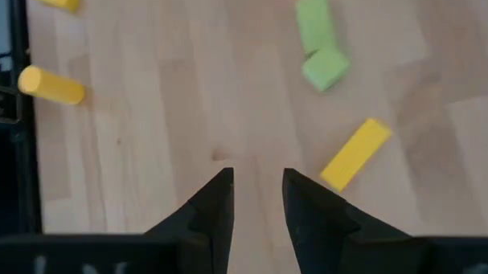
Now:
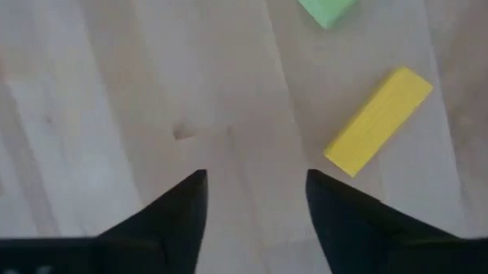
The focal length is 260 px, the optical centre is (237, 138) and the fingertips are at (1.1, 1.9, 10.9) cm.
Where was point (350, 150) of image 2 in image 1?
[337, 171]
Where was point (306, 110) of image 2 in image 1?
[307, 144]
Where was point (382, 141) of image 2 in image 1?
[359, 166]
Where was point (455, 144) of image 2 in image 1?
[410, 171]
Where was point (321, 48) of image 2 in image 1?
[318, 104]
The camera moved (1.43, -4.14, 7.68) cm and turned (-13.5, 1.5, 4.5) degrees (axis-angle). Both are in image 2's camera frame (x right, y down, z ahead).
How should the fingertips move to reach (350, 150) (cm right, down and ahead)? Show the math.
In image 1: (337, 171)
Lens distortion: small
With the camera's turn undone = (337, 171) rotated by (13.5, -1.5, -4.5) degrees = (329, 102)
Disparity in y = 102 - 150 = -48 px
Pixels from centre = 102 - 138 = -36 px
Depth = (focal length * move down - pixels from centre * move ahead) / disparity = (260 * (-4.14) - (-36) * 7.68) / (-48) = (-1076.4 - (-276.48)) / (-48) = -799.92 / (-48) = 16.7 cm
Right of the camera = (x - centre x) * depth / focal length = (350 - 237) * 16.7 / 260 = 7.3 cm
Down from the camera = (y - centre y) * depth / focal length = (150 - 138) * 16.7 / 260 = 0.8 cm
Offset = (right, down, depth) - fingertips = (7.3, 0.8, 16.7) - (1.1, 1.9, 10.9) = (6.2, -1.1, 5.8) cm
Between the fingers? no
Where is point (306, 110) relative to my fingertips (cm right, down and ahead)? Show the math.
In image 1: (307, 144)
Lens distortion: small
With the camera's turn undone = (307, 144) rotated by (13.5, -1.5, -4.5) degrees = (299, 77)
Disparity in y = 77 - 110 = -33 px
Pixels from centre = 77 - 138 = -61 px
Depth = (focal length * move down - pixels from centre * move ahead) / disparity = (260 * (-4.14) - (-61) * 7.68) / (-33) = (-1076.4 - (-468.48)) / (-33) = -607.92 / (-33) = 18.4 cm
Right of the camera = (x - centre x) * depth / focal length = (306 - 237) * 18.4 / 260 = 4.9 cm
Down from the camera = (y - centre y) * depth / focal length = (110 - 138) * 18.4 / 260 = -2.0 cm
Offset = (right, down, depth) - fingertips = (4.9, -2.0, 18.4) - (1.1, 1.9, 10.9) = (3.8, -3.9, 7.5) cm
Between the fingers? no
